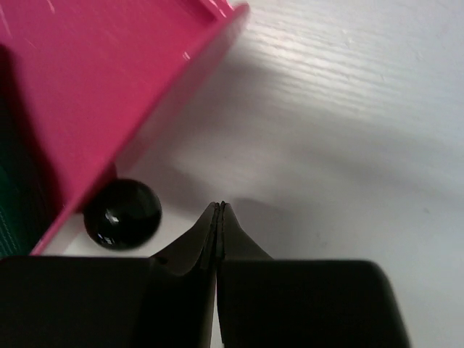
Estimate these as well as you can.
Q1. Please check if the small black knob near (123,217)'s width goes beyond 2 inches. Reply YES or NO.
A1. NO

